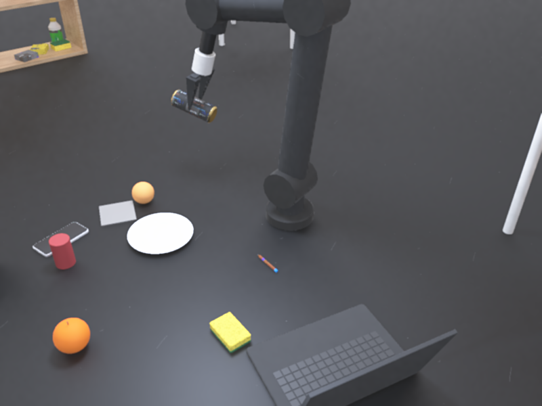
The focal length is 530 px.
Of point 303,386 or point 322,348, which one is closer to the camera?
point 303,386

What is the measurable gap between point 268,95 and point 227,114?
0.251 metres

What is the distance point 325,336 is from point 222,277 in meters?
0.322

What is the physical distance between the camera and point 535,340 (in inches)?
47.58

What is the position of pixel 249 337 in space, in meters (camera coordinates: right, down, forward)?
(-0.048, 0.305, 1.188)

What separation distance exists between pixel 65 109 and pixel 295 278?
4.420 ft

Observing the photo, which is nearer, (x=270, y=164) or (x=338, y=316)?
(x=338, y=316)

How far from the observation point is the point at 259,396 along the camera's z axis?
1.085 metres

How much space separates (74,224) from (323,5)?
3.056 feet

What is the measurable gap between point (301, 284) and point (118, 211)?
0.621m

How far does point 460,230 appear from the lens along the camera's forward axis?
5.040ft

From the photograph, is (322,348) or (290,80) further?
(290,80)

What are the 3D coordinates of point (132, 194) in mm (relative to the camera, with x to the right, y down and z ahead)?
(-422, -26, 1607)

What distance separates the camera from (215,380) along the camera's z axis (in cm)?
111.4

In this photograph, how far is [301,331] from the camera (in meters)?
1.210

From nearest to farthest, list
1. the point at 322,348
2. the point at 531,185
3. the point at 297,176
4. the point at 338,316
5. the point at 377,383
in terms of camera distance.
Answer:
the point at 377,383 → the point at 322,348 → the point at 338,316 → the point at 297,176 → the point at 531,185

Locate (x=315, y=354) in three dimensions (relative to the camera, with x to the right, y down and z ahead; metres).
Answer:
(0.097, 0.333, 1.156)

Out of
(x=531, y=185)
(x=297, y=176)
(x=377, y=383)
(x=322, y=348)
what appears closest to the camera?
(x=377, y=383)

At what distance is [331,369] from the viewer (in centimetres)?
112.3

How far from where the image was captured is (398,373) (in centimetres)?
104.2

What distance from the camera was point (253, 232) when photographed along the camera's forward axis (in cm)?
152.2

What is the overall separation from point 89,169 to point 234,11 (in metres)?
0.798

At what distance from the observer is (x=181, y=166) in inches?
71.36
